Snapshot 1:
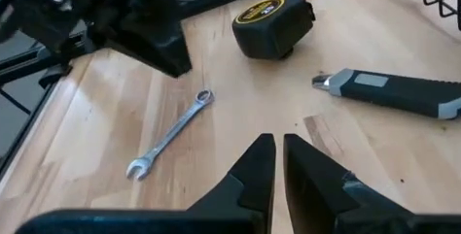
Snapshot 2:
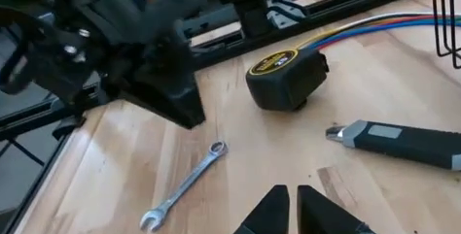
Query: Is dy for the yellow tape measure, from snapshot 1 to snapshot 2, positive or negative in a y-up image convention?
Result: negative
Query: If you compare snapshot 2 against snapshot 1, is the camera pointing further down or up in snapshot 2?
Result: up
